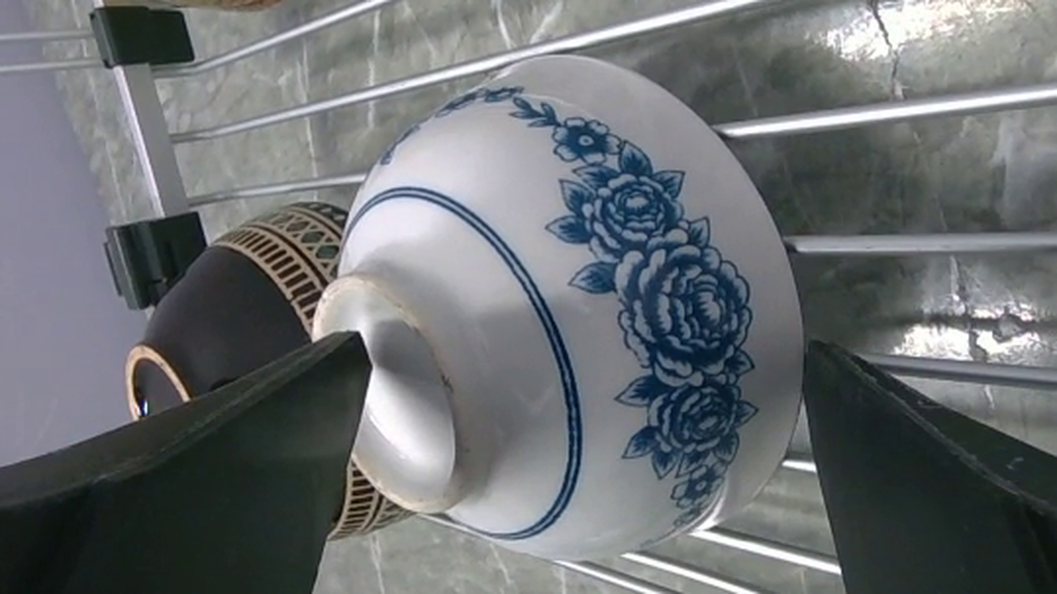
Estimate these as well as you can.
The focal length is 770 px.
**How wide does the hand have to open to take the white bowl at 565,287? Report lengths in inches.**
3.3 in

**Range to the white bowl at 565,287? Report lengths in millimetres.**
132 mm

